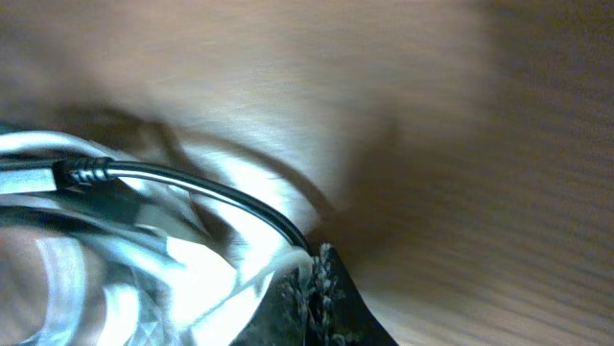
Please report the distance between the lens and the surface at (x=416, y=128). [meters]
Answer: About 0.087 meters
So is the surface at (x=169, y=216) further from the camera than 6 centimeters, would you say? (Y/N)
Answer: Y
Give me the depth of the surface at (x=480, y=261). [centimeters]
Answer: About 9.1 centimeters
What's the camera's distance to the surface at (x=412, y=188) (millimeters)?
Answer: About 90 millimeters
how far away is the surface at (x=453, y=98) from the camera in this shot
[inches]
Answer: About 3.3 inches
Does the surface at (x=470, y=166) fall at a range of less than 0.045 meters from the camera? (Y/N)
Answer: N
